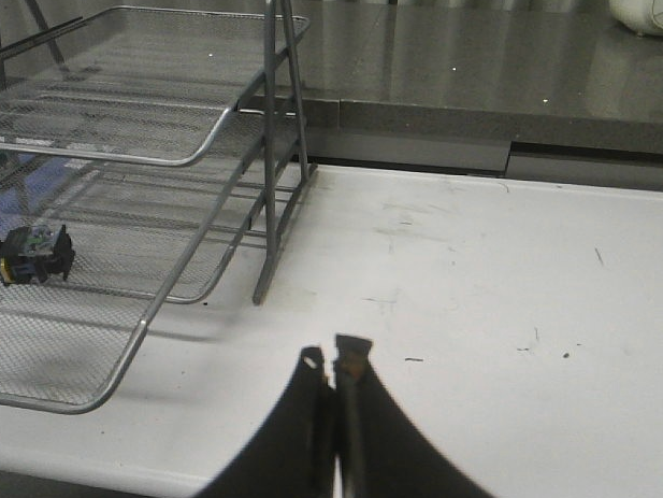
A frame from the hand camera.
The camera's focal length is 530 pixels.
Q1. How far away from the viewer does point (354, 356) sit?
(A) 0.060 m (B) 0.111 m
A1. (B) 0.111 m

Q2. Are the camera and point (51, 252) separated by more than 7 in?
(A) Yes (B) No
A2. (A) Yes

